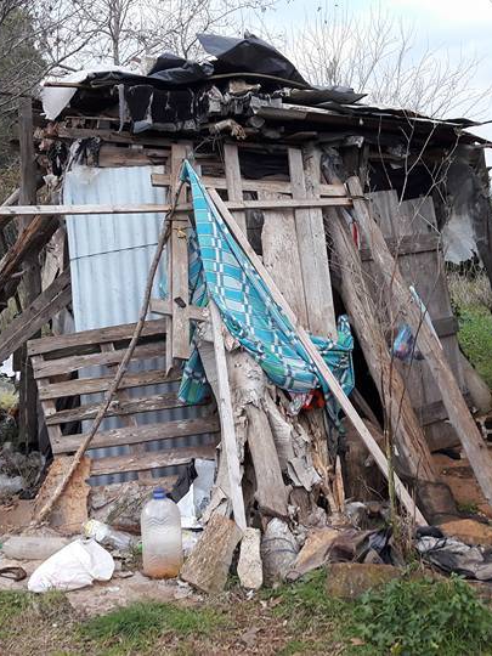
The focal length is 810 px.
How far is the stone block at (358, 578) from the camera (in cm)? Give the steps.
Edge pixels: (325, 576), (400, 576)
Real size ≈ 36.8 cm
Apparent size = 400 - 325 = 75 px
Depth = focal length · real size / apparent size = 810 · 36.8 / 75 = 397.4 cm
